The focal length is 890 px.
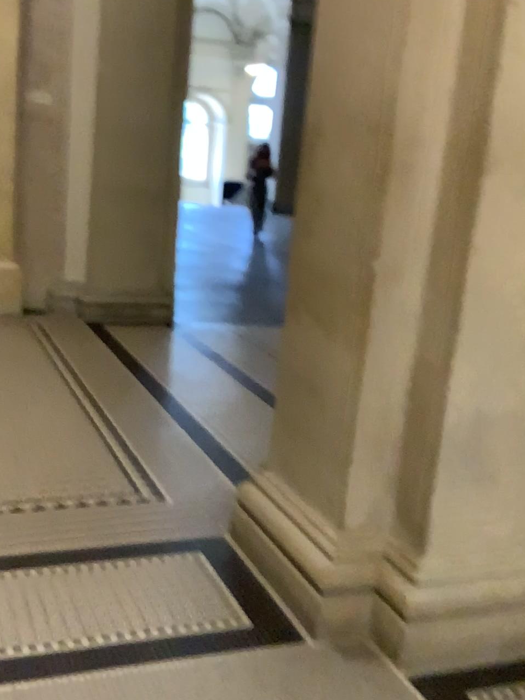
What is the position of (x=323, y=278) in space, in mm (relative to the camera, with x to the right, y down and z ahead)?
(184, -218, 2712)

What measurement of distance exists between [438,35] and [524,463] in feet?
3.99

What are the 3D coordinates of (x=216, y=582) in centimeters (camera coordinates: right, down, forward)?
(-15, 75, 285)

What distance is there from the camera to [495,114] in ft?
7.45

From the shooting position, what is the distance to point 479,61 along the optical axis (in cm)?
232

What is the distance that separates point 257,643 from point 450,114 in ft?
5.13

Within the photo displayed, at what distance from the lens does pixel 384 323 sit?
8.21 ft

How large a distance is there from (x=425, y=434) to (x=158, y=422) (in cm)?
212

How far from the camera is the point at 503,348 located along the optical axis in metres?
2.46

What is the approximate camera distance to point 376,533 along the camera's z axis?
8.74 feet

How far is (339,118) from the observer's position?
2643mm

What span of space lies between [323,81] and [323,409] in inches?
40.4

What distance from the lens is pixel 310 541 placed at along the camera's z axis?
268 cm

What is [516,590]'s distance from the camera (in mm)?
2615

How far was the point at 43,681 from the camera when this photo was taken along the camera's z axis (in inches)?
88.3

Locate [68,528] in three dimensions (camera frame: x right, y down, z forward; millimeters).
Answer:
(-688, 635, 3119)

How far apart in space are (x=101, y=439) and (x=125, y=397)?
2.12ft
